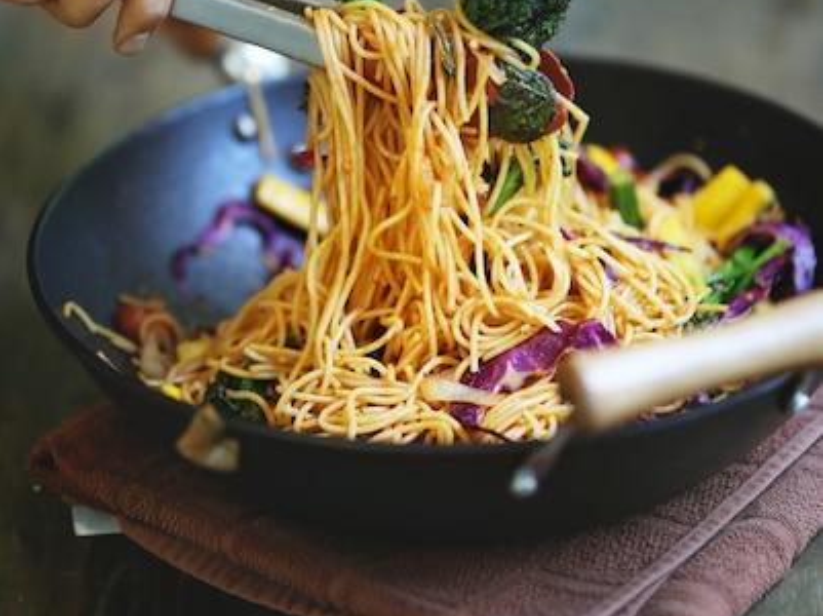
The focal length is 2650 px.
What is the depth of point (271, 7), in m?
1.011
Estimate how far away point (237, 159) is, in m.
1.192
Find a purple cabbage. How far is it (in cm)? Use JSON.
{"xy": [530, 362], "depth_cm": 99.4}
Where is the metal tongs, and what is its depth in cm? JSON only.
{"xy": [247, 9], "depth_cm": 99.8}
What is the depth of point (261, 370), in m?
1.025
